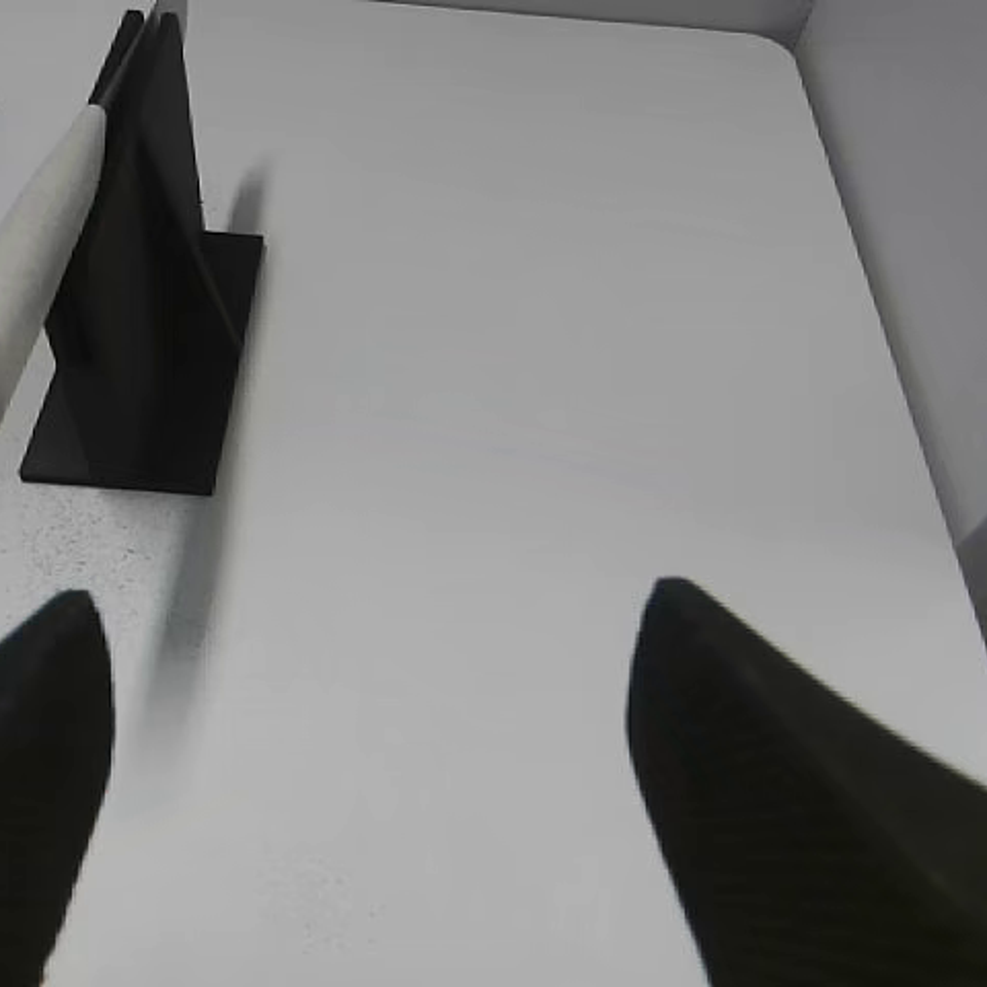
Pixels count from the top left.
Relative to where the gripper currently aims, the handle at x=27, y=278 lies 3.7 inches left and 0.1 inches up.
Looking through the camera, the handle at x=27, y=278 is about 11.0 inches away.
